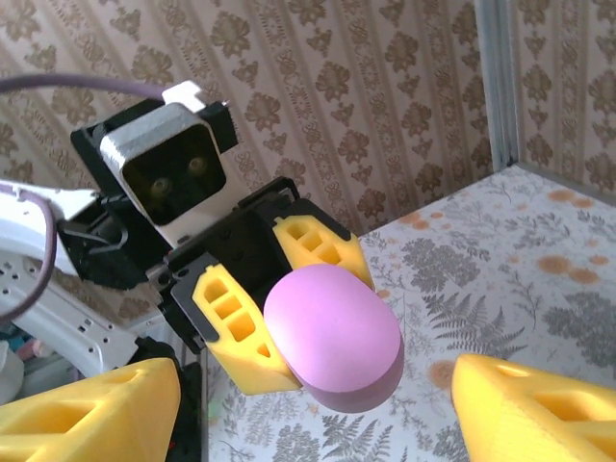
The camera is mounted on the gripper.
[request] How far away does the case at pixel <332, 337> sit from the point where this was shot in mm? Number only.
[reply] 125
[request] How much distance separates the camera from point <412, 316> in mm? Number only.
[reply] 558
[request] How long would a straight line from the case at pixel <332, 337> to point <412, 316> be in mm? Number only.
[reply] 464
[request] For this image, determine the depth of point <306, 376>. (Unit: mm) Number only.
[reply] 121
